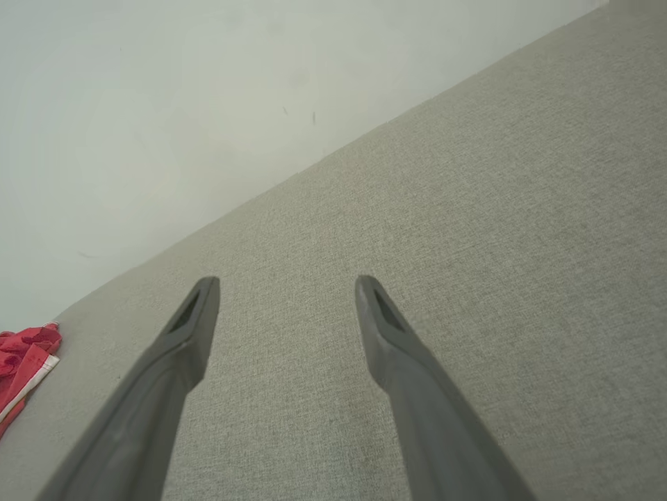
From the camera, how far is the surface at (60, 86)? 0.465 meters
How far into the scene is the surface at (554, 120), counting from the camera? 0.251 meters
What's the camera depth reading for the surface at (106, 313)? 0.403 meters
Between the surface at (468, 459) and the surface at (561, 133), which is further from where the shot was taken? The surface at (561, 133)
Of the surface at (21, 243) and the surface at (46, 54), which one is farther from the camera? The surface at (21, 243)
